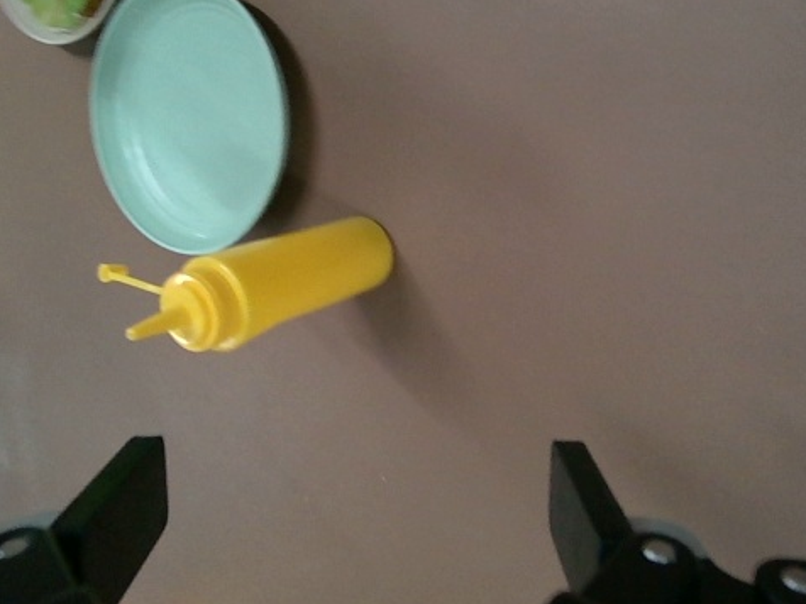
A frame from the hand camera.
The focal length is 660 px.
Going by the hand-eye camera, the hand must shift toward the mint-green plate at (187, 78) up.
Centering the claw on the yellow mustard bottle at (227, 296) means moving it 2.8 inches left and 0.2 inches up.
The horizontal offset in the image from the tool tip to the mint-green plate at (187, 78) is 5.9 inches left.
